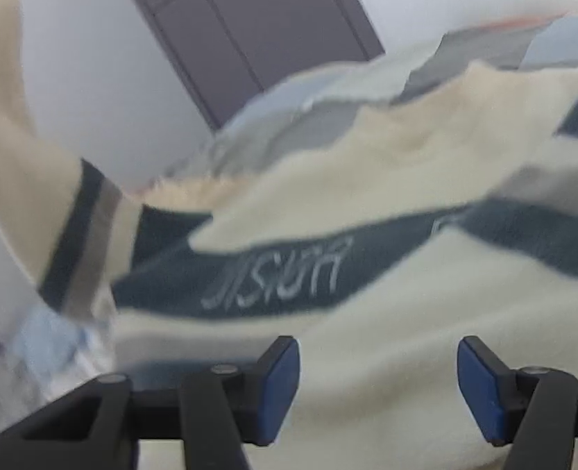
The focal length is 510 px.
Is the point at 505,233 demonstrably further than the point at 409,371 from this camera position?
Yes

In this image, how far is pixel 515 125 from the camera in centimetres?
38.9

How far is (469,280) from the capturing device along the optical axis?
9.97 inches

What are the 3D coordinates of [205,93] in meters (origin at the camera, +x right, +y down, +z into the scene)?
(-0.335, -0.545, 1.944)

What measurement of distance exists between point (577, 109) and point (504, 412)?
11.35 inches

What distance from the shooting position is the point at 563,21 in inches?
22.32

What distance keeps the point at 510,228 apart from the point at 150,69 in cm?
186.1

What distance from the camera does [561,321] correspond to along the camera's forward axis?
0.190 m

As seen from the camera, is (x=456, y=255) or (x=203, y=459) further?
(x=456, y=255)

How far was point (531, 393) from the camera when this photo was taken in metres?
0.089

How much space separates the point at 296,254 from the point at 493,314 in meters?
0.221

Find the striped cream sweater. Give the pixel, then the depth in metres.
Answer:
(438,239), 0.296 metres

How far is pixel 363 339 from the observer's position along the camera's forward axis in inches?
9.82

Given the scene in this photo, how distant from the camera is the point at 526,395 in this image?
90 mm

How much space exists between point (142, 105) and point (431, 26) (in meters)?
1.139

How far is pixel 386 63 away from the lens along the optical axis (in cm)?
77.2

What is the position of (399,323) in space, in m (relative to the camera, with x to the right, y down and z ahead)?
(0.054, 0.044, 0.249)

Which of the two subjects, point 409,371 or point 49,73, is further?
point 49,73
